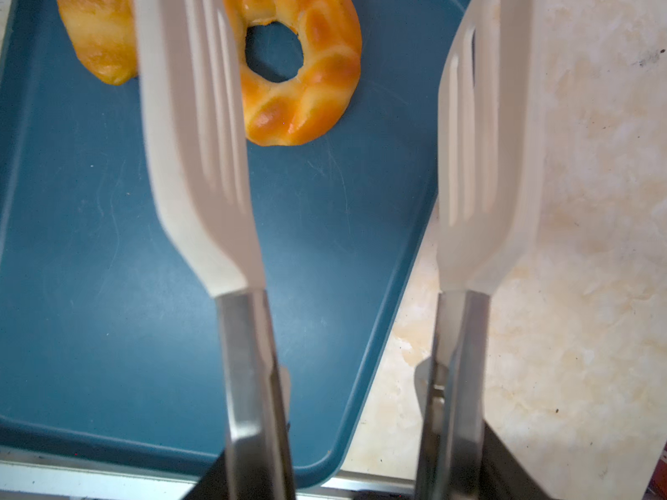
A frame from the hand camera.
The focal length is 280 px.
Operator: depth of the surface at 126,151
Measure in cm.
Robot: The depth is 19.1 cm.
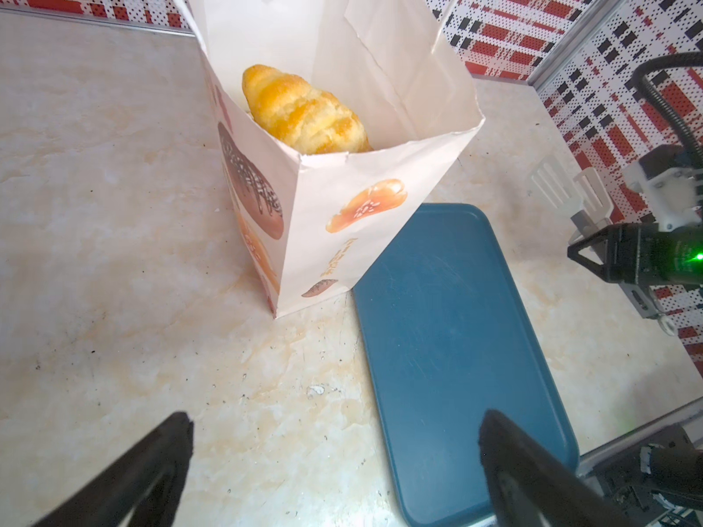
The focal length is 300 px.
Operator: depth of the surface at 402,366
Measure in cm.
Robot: The depth is 37.9 cm.
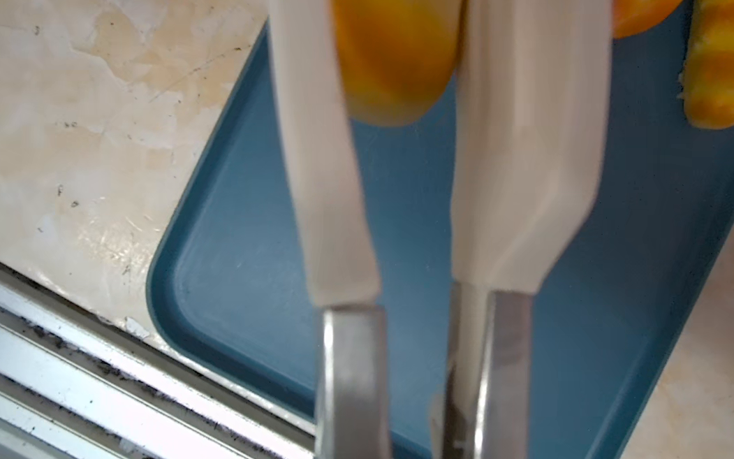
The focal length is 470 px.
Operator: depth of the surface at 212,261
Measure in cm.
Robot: The depth is 26.1 cm.
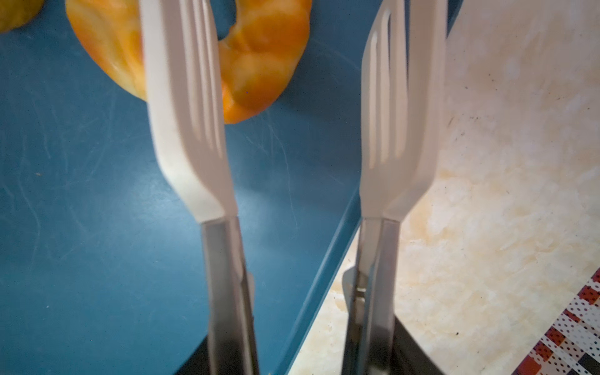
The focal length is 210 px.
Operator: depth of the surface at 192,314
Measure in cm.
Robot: The depth is 16.9 cm.
